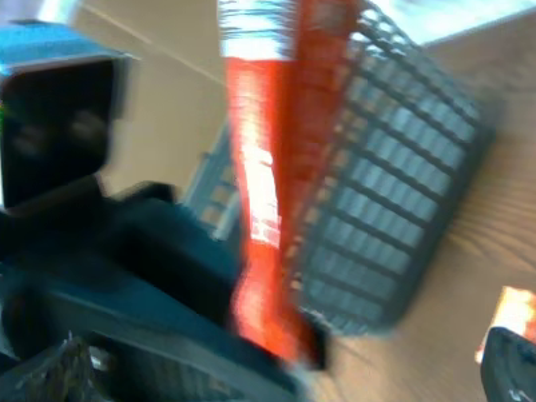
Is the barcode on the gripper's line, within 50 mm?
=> No
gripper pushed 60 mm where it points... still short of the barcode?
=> No
